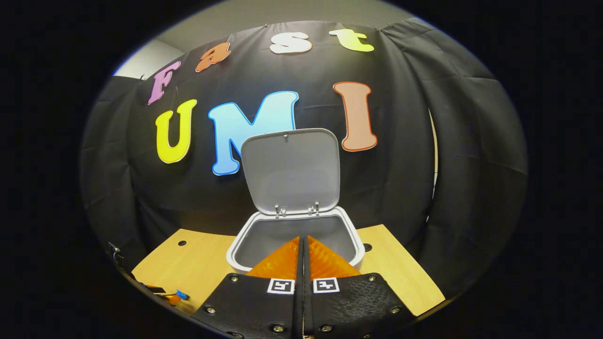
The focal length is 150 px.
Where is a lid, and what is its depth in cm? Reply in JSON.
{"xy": [289, 158], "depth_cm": 27.8}
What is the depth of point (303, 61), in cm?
43.5
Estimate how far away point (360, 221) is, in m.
0.587
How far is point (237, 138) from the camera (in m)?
0.475
